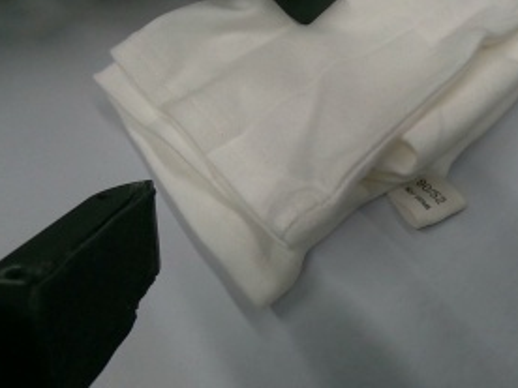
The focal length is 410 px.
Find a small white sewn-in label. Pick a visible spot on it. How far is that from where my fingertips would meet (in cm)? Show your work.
Where the fingertips would meet: pixel (345, 186), depth ≈ 11.2 cm
Small white sewn-in label: pixel (425, 199), depth ≈ 14.9 cm
Forward = object depth − fingertip depth = 14.9 − 11.2 = 3.7 cm
Right of the fingertips ≈ 3.2 cm
Down from the fingertips ≈ 0.7 cm
Total distance = √(forward² + right² + down²) = √(3.7² + 3.2² + 0.7²) = 4.9 cm
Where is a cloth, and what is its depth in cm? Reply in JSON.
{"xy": [289, 117], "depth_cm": 15.4}
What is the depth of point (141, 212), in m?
0.080
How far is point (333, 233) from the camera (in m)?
0.152
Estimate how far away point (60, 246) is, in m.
0.063
